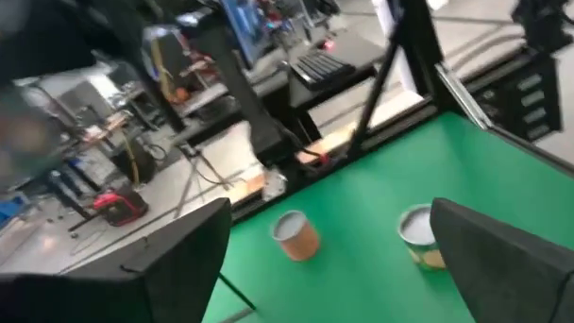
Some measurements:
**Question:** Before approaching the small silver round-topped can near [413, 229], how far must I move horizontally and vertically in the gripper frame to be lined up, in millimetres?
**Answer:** The gripper should go 128mm right and 164mm down.

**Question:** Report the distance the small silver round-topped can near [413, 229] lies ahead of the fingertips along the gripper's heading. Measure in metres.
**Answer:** It's 0.238m.

